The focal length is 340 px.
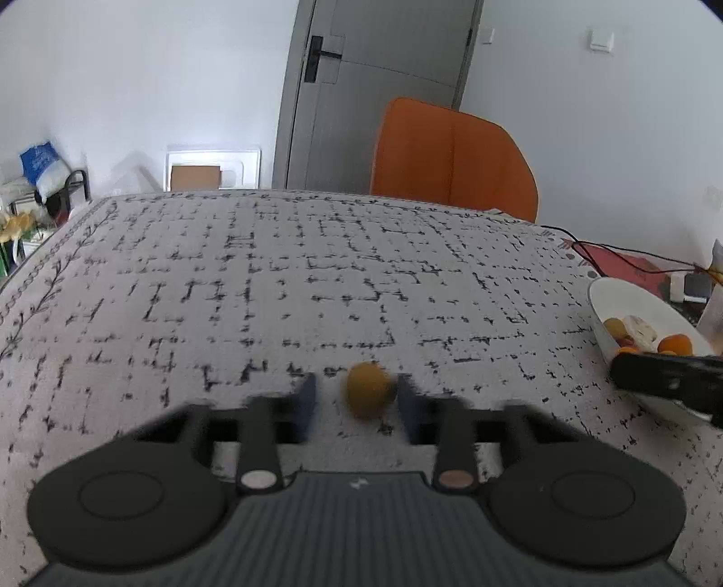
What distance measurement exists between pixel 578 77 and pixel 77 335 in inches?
53.84

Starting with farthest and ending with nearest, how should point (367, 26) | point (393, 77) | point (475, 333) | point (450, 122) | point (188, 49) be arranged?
point (393, 77), point (367, 26), point (188, 49), point (450, 122), point (475, 333)

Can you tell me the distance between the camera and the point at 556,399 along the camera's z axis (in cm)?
18.9

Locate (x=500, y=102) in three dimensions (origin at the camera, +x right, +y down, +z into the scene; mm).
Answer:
(622, -872, 1191)

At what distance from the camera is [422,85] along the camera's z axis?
1393mm

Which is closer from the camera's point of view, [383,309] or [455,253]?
[383,309]

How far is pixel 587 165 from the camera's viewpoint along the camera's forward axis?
83.3 centimetres

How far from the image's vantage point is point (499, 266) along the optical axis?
333 mm

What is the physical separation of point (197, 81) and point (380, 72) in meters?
0.848

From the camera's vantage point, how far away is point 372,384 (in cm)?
15.4

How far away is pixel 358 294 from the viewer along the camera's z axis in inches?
9.47

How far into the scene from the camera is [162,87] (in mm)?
1095

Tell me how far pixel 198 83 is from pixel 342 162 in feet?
2.661

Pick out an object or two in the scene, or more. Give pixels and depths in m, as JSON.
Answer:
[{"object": "grey door", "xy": [379, 90], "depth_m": 1.371}, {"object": "brownish-yellow round fruit", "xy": [368, 390], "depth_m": 0.153}, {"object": "orange chair", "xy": [454, 158], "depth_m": 0.726}]

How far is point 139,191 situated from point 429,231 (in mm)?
1337

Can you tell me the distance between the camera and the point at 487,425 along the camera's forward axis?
88 mm

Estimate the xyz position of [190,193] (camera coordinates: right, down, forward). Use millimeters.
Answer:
(-208, -134, 363)

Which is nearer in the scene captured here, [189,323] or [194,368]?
[194,368]
